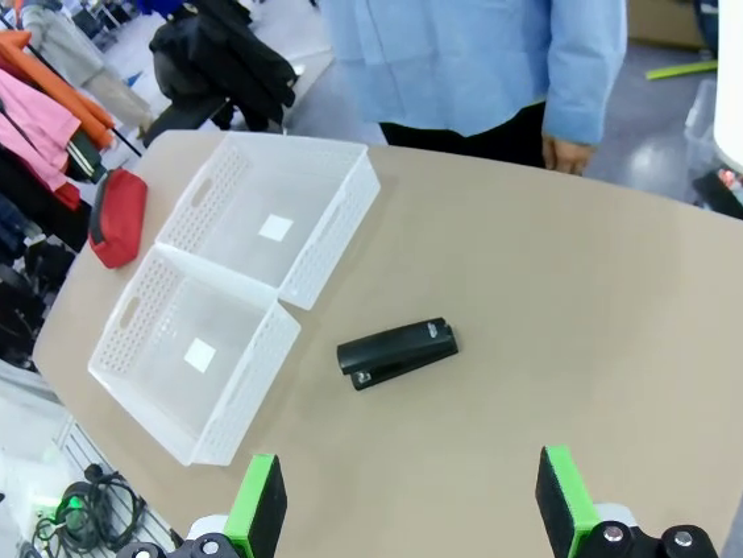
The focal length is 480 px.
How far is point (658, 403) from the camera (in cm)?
39.7
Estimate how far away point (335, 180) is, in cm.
64.0
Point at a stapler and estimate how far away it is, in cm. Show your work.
Location: (395, 354)
Opposite edges: (342, 370), (453, 333)
Size in pixels = √((453 − 342)² + (370 − 333)²) = 117 px
Real size ≈ 11.5 cm
Distance from the camera = focal length × real size / size in pixels = 480 × 11.5 / 117 = 47.2 cm
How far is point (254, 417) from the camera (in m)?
0.55
